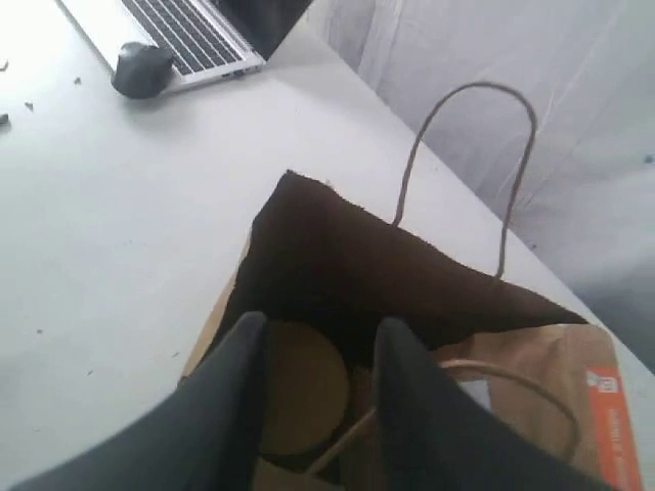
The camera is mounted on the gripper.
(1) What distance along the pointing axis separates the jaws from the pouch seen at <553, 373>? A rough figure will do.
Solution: About 13 cm along the axis.
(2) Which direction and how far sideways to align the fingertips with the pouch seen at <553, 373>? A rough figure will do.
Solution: It's 13 cm to the right.
